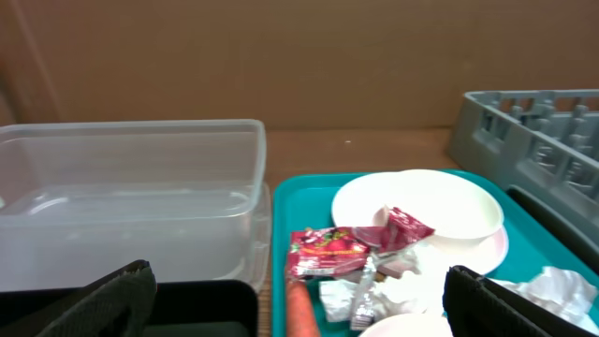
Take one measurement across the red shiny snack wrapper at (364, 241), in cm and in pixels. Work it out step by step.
True size ≈ 12.7 cm
Edges: (287, 260), (428, 227)
Size in pixels = √((428 - 287)² + (260 - 227)²) = 145 px
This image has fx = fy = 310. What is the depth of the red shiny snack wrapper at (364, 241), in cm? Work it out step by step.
Depth = focal length × true size / size in pixels = 310 × 12.7 / 145 = 27.2 cm
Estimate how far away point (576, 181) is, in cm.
31.5
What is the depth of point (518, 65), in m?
0.566
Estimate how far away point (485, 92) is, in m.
0.494
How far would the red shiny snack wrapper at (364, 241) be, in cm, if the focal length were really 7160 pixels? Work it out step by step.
Depth = focal length × true size / size in pixels = 7160 × 12.7 / 145 = 627.1 cm
